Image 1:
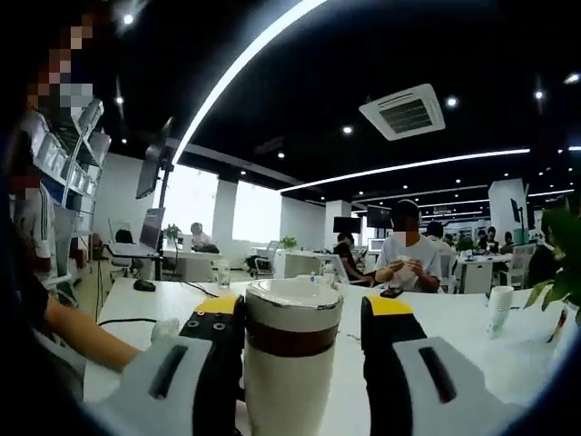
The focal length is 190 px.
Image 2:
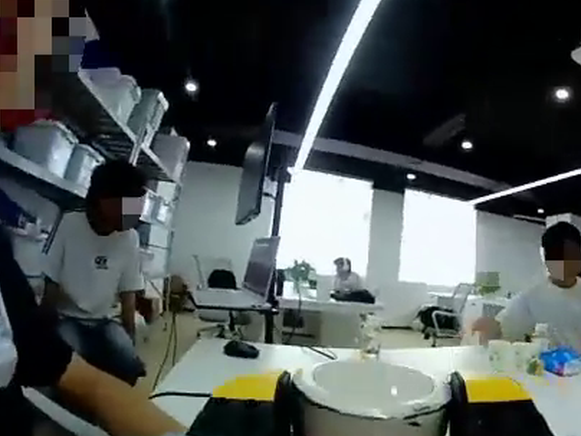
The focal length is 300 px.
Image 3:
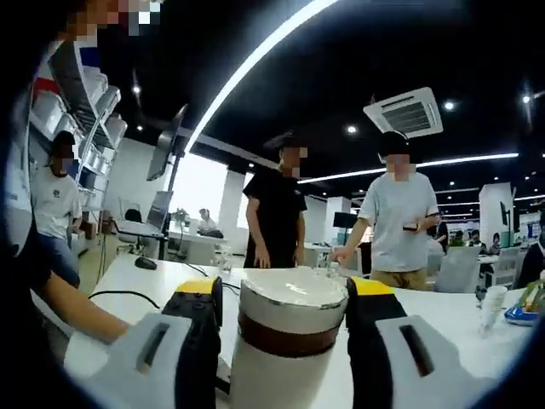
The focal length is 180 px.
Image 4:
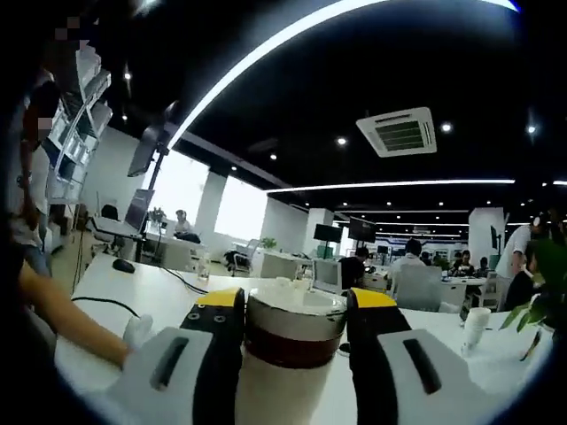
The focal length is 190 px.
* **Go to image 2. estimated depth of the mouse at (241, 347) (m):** 0.8
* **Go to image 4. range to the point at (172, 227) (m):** 2.0
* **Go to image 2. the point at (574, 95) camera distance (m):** 1.8
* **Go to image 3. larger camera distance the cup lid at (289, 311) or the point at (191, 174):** point at (191, 174)
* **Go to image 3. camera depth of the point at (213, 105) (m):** 2.3
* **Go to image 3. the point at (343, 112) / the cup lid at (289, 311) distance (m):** 3.1
